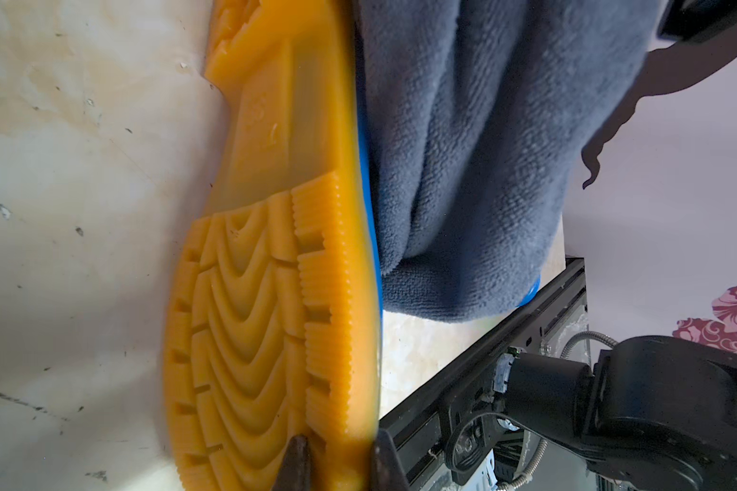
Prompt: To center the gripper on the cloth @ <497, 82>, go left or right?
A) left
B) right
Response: B) right

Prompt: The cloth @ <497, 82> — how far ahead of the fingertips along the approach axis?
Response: 2.4 centimeters

